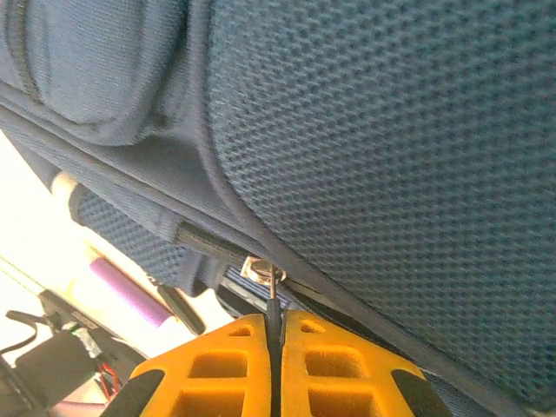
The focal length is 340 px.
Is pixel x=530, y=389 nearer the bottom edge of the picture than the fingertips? yes
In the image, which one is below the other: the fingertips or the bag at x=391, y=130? the fingertips
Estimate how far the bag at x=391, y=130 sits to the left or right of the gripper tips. right by 22 millimeters
